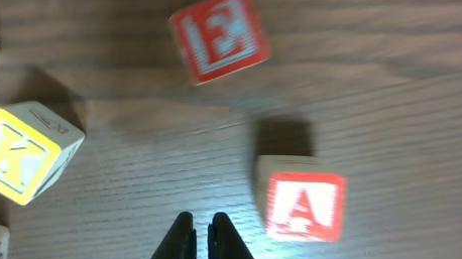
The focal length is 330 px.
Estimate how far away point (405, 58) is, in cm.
15.9
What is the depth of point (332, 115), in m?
0.162
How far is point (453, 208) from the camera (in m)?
0.169
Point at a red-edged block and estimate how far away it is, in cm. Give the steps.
Pixel: (220, 38)
Edges: (180, 50), (258, 21)
Size in the image = √((258 - 180)² + (50 - 21)²) = 83 px
Real size ≈ 3.2 cm
Distance from the camera = focal length × real size / size in the image = 330 × 3.2 / 83 = 12.7 cm
